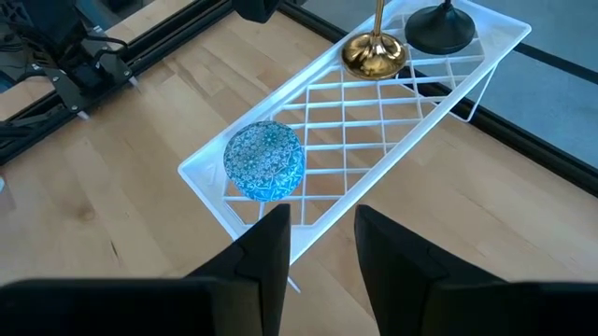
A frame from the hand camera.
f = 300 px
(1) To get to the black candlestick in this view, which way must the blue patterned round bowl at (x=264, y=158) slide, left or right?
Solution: right
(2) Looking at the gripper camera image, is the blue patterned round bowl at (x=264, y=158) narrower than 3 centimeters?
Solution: no
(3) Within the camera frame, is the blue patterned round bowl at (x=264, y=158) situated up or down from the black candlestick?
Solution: down
